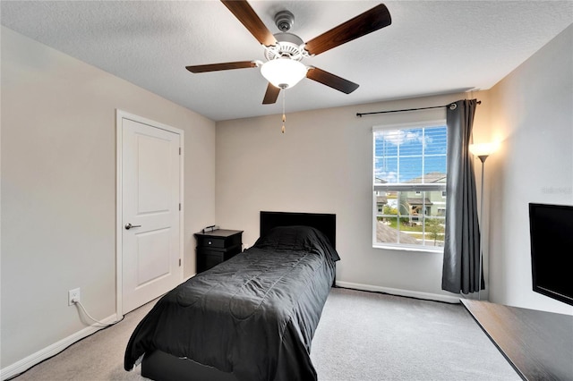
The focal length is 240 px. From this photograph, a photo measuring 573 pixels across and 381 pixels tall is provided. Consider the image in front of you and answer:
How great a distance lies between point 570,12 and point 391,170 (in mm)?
1835

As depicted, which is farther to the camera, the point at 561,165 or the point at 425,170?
the point at 425,170

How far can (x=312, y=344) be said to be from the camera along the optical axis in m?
2.02

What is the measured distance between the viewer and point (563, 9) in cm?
147

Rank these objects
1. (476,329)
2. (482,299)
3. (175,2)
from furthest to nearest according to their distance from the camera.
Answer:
(482,299)
(476,329)
(175,2)

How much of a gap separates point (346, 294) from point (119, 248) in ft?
8.60

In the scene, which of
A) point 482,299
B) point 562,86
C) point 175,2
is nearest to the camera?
point 175,2

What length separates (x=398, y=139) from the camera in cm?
302

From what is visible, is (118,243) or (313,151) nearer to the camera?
(118,243)

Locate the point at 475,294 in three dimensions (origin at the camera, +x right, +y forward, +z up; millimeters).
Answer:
(2163, 2707, -1191)

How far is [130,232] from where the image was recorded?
8.38 feet

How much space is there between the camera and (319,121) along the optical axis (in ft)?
10.9

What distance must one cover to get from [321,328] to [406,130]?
2.49 m

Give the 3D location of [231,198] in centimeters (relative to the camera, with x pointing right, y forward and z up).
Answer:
(-89, 384, -14)

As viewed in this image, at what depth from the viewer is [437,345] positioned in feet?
6.59

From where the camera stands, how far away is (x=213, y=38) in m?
1.76

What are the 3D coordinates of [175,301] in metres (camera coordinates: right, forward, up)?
(-0.76, 1.62, -0.76)

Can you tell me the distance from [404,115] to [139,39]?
9.35 feet

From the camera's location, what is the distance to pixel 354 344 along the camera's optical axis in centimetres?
202

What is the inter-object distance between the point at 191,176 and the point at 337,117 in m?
2.24

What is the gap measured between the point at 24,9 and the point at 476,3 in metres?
2.81

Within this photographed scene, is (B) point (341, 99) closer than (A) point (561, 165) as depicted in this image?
No

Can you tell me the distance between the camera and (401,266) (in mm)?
2965
